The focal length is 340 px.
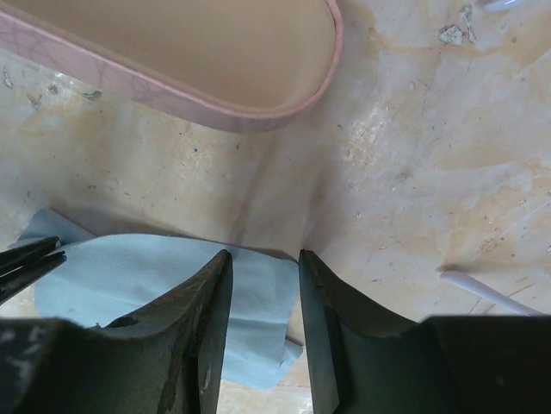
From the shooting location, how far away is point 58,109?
0.413 ft

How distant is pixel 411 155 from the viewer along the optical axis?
128 millimetres

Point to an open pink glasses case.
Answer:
[198,60]

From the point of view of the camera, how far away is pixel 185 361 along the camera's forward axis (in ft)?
0.20

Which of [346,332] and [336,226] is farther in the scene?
[336,226]

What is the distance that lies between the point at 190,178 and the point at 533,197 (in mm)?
138

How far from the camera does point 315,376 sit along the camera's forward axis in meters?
0.10

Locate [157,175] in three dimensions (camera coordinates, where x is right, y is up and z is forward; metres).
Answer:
(-0.048, 0.014, 0.136)

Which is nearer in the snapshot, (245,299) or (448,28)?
(448,28)

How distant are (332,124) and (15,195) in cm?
13.7

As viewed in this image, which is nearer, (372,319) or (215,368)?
(372,319)

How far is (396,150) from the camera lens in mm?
128

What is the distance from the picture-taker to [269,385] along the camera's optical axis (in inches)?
7.47

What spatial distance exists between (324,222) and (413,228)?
38 mm

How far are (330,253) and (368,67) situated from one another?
0.251ft

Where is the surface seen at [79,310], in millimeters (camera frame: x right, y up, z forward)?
(-100, -51, 171)

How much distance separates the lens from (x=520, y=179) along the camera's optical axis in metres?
0.13

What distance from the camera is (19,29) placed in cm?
6.7
